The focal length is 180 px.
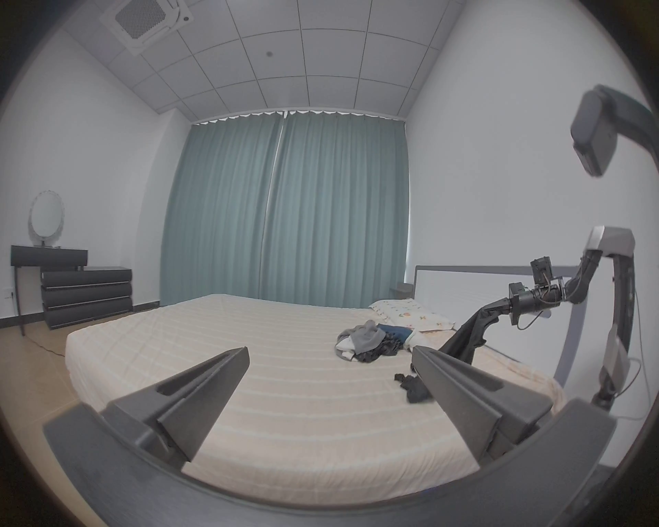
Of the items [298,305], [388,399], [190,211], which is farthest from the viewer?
[190,211]

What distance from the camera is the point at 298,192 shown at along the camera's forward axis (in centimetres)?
202.2

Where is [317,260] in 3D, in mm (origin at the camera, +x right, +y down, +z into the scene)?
(-132, -31, 2023)

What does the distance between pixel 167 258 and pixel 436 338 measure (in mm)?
3187

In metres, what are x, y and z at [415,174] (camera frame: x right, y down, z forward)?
(1.015, -1.054, 1.839)

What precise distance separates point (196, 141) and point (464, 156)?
337.8 cm

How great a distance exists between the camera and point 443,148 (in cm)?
122.7

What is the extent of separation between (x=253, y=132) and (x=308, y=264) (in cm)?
199.2

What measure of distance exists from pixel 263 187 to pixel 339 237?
3.720 feet

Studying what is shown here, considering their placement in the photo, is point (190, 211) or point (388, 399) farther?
point (190, 211)

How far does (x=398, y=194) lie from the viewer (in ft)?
6.63

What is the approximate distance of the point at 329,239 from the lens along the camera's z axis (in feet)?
6.64

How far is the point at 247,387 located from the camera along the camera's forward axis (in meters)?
0.45

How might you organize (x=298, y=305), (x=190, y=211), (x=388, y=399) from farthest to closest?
(x=190, y=211) → (x=298, y=305) → (x=388, y=399)

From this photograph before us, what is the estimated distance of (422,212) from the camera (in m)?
1.68

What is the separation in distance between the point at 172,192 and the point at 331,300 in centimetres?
276.5

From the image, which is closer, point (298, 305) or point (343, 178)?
point (298, 305)

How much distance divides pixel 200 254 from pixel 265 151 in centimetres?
157.5

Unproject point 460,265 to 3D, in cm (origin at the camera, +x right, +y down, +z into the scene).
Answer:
(91.0, 1.2, 106.2)

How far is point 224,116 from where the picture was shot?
200.2 cm

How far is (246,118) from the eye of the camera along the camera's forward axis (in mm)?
2026

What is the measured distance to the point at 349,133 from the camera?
2.02 meters

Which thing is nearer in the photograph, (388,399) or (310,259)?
(388,399)
